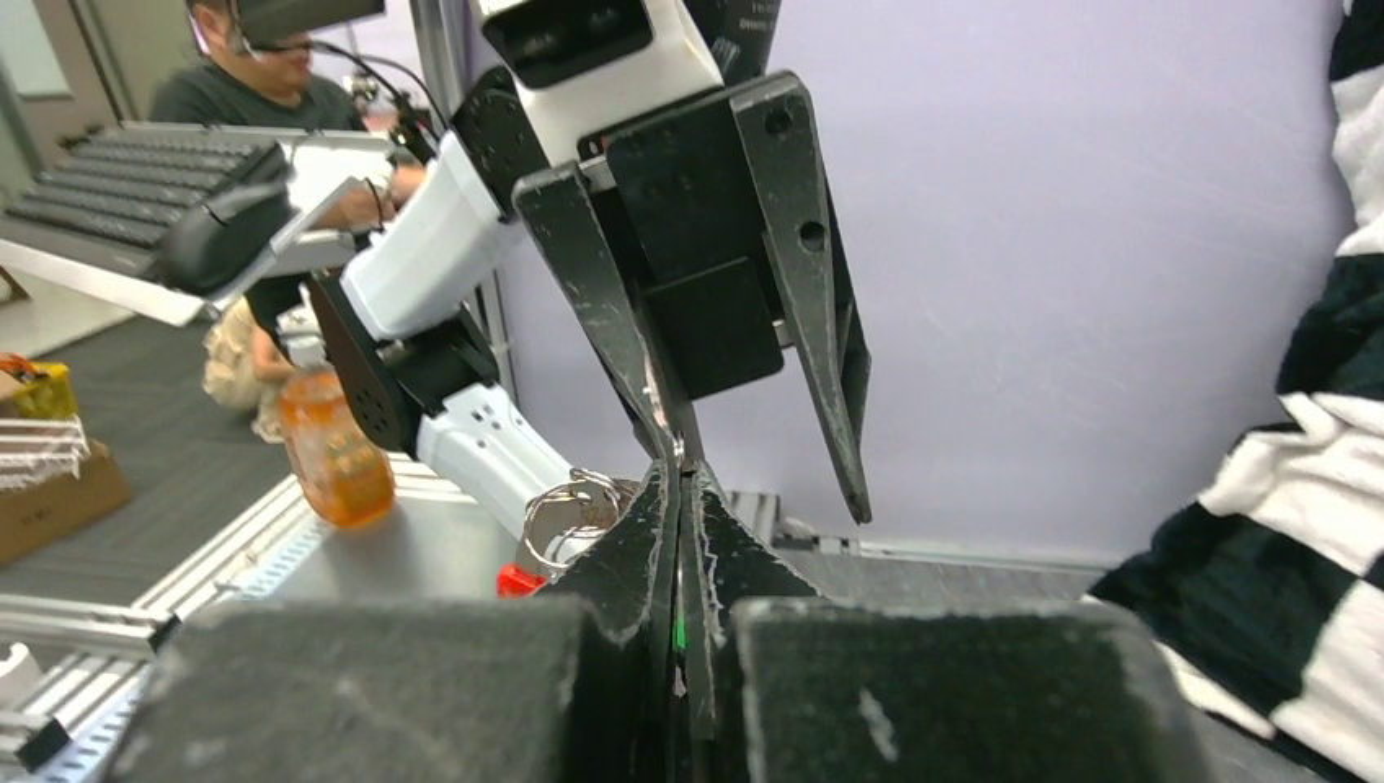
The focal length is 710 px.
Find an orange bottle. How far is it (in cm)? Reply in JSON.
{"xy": [343, 472], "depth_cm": 72.6}
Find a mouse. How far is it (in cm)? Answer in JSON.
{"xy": [222, 232], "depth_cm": 45.8}
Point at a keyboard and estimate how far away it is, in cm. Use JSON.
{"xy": [98, 211], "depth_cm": 54.8}
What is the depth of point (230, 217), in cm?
46.0
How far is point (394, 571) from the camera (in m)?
0.692
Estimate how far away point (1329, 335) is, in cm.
51.4
